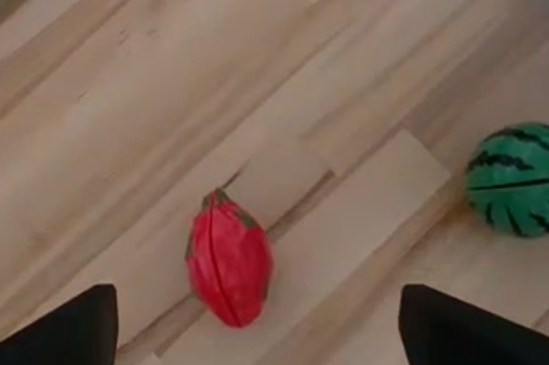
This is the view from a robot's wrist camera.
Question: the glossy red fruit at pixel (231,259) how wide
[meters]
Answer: 0.058 meters

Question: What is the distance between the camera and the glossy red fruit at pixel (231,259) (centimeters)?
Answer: 28.8 centimeters

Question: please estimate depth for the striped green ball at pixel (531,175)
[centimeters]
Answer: 27.2 centimeters

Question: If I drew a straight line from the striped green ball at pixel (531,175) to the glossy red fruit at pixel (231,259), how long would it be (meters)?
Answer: 0.159 meters

